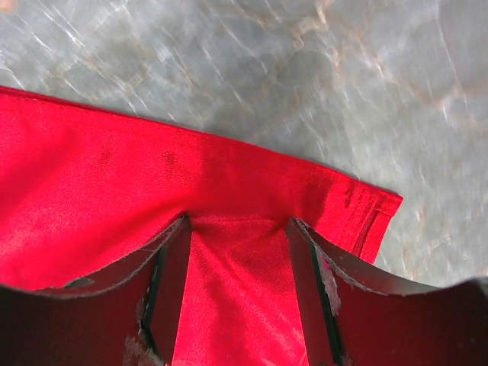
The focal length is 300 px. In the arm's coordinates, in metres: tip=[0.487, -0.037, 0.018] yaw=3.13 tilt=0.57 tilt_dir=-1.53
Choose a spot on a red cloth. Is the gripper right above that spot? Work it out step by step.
Red cloth: pixel (94, 181)
Where the gripper would land: (239, 221)
Gap right in the picture: about -0.070 m
Gap up in the picture: about 0.022 m
Picture right, in the arm's axes = (cos(yaw), sin(yaw)) = (cos(3.13), sin(3.13)) = (-1.000, 0.012)
Picture up, in the arm's axes = (-sin(yaw), cos(yaw)) = (-0.012, -1.000)
Move = gap right * picture right + gap up * picture up = -0.070 * (-1.000, 0.012) + 0.022 * (-0.012, -1.000) = (0.070, -0.023) m
New position = tip + move = (0.487, -0.037) + (0.070, -0.023) = (0.557, -0.060) m
Distance to move = sqrt(0.070^2 + (-0.023)^2) = 0.074 m
Lined up (within 0.02 m)? 0.074 >= 0.02, so no
